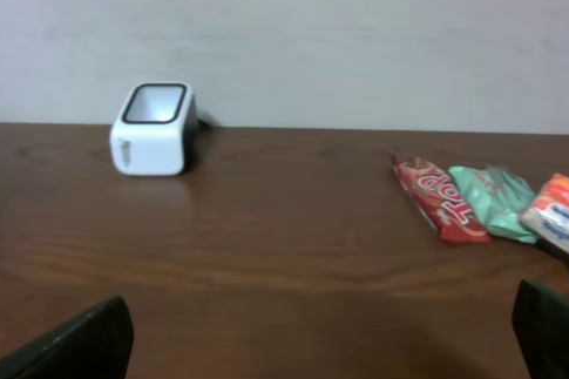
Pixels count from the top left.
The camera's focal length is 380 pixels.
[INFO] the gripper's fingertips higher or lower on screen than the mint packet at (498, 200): Lower.
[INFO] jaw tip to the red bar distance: 34.0 cm.
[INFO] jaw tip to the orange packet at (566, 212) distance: 32.6 cm.
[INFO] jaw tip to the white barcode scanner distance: 42.1 cm.
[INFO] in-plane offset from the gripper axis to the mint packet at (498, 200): 18.9 cm right / 10.6 cm down.
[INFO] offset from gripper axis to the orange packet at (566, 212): 22.2 cm right / 9.0 cm down.
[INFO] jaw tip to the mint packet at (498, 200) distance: 35.3 cm.
